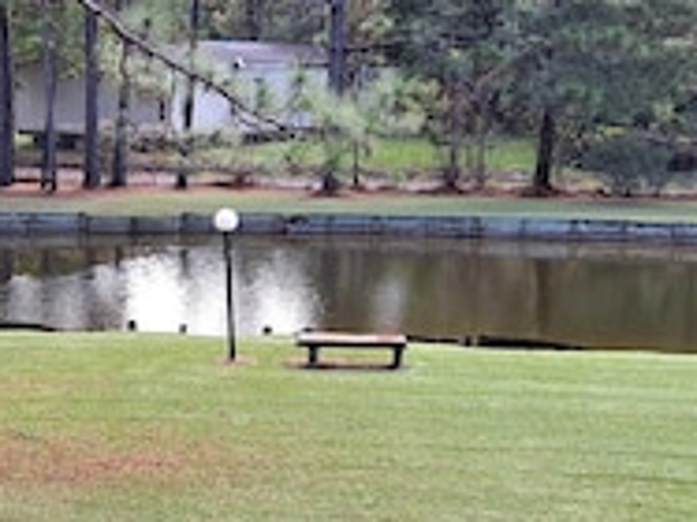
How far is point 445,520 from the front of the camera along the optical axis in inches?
348

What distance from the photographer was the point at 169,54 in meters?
8.82

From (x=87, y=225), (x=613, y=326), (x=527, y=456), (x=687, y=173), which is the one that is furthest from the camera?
(x=687, y=173)

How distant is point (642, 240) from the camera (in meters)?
29.8

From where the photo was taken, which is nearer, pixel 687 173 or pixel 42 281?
pixel 42 281

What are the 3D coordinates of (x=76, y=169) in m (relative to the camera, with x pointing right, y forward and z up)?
(-6.84, 38.90, 2.30)

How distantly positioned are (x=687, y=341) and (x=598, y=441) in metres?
9.41

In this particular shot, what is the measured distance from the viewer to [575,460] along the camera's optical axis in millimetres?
10295

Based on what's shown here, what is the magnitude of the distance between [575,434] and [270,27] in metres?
40.1

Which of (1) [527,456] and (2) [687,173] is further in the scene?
(2) [687,173]

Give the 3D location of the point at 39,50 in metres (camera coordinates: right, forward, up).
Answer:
(-7.76, 38.83, 5.29)

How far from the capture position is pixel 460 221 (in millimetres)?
30406

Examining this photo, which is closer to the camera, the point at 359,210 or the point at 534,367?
the point at 534,367

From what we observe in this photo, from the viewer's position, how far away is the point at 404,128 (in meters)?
10.3

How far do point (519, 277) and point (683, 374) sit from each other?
11.5m

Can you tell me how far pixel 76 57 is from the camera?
3577 centimetres

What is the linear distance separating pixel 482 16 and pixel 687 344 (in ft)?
62.6

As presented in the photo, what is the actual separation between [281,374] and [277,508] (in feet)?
13.2

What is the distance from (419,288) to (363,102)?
1412 centimetres

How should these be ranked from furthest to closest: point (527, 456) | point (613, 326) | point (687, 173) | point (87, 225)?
point (687, 173) → point (87, 225) → point (613, 326) → point (527, 456)

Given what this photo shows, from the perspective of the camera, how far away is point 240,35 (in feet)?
168

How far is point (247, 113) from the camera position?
876 centimetres

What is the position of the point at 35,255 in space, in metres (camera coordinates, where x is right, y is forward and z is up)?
(-5.28, 26.04, 0.10)
